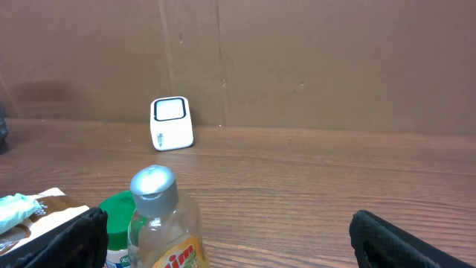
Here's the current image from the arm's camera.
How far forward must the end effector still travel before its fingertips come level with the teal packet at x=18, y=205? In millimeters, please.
172 mm.
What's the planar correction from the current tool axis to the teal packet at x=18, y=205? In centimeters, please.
Left by 28.6 cm, then down by 14.6 cm.
